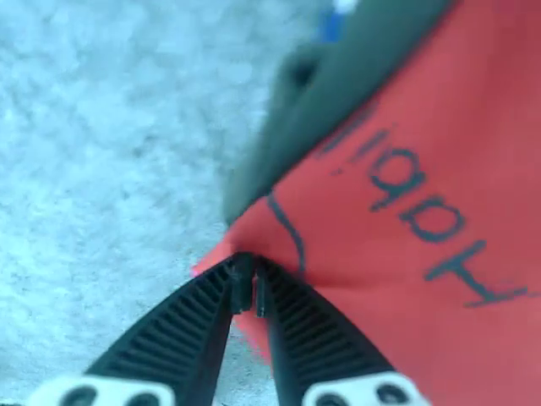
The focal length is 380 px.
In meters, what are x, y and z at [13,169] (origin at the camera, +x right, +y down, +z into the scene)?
(-0.116, -0.015, 0.167)

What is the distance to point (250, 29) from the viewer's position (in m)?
0.125

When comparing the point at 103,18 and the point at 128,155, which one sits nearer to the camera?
the point at 103,18

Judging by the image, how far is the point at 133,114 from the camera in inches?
5.79

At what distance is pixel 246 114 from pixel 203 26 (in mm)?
32

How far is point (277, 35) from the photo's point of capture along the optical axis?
12.6 cm

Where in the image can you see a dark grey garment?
[363, 76]

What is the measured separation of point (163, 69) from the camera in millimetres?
136

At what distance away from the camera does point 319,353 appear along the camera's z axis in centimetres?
8.9

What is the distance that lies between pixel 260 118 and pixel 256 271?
5.6 centimetres

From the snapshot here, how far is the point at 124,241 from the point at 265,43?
0.116 m

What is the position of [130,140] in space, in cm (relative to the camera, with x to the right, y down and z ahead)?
(-6.0, -2.5, 15.4)

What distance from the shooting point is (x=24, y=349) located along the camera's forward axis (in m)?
0.252

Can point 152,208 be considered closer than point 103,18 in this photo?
No

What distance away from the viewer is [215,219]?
0.173 m

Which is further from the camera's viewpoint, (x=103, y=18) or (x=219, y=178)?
(x=219, y=178)

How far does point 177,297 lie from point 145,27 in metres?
0.090

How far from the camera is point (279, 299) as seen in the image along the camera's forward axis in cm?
11.0

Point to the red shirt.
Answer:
(406, 169)
